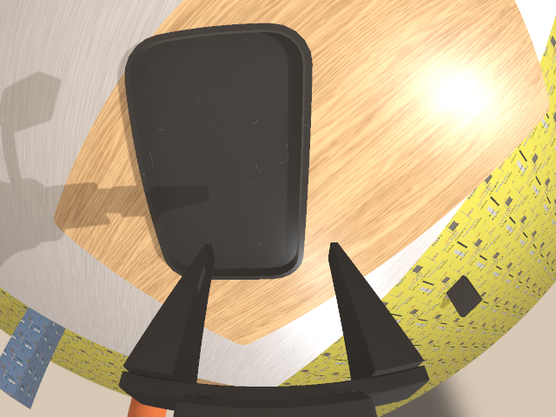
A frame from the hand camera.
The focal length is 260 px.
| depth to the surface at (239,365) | 329 mm |
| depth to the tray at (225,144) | 167 mm |
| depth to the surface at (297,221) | 201 mm |
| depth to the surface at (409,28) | 131 mm |
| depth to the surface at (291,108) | 157 mm |
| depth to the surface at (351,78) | 151 mm |
